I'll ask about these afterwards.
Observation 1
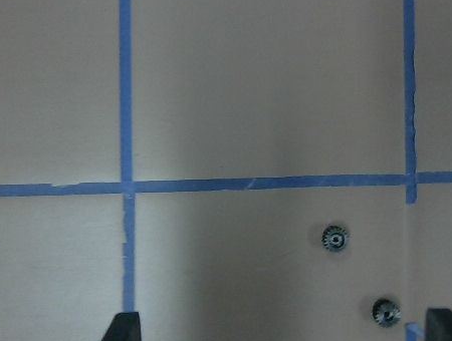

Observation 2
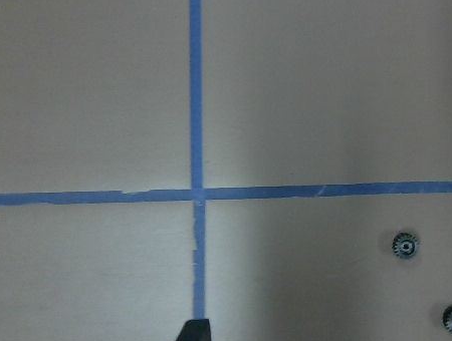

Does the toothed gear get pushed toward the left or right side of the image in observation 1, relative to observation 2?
left

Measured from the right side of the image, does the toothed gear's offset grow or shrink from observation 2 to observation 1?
grow

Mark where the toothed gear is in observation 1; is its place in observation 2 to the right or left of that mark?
right

